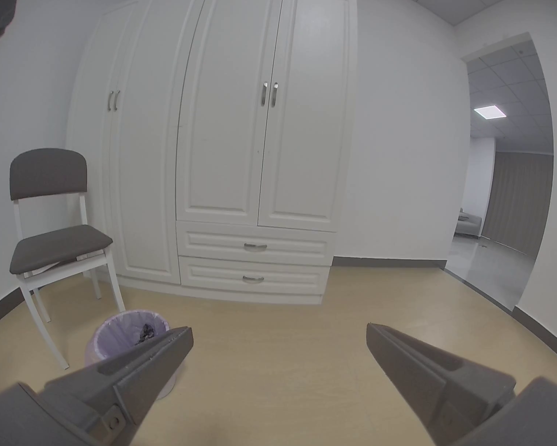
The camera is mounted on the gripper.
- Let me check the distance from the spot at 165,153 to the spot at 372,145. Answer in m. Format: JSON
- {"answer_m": 1.438}
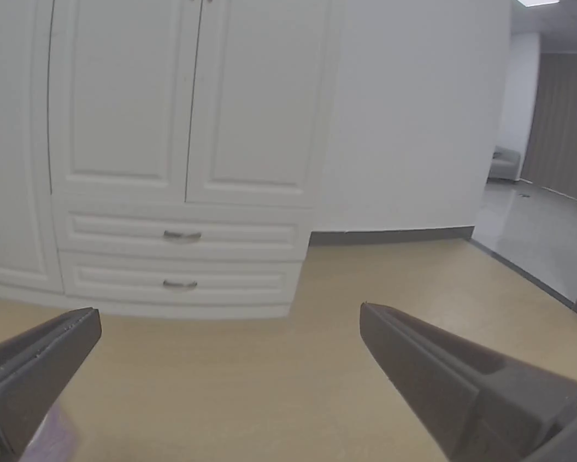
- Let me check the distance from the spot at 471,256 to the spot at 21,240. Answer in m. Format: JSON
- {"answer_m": 2.409}
